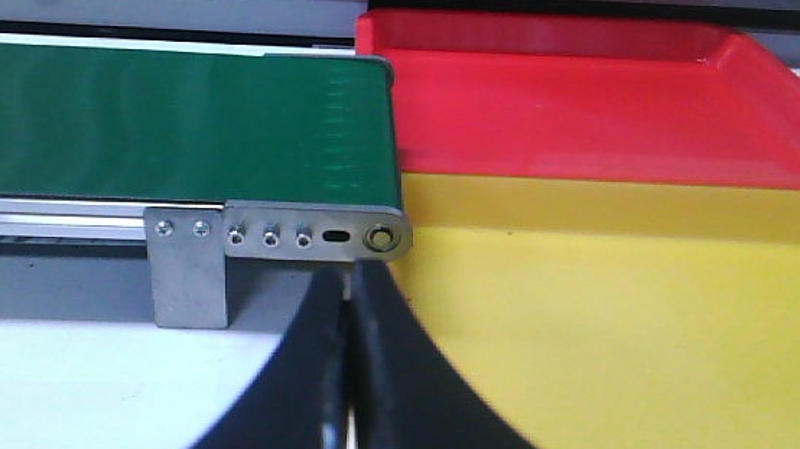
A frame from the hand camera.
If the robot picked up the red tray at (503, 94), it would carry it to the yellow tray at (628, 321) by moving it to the right in the frame.
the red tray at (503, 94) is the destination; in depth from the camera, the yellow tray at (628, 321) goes farther
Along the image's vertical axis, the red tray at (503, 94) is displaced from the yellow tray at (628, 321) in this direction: up.
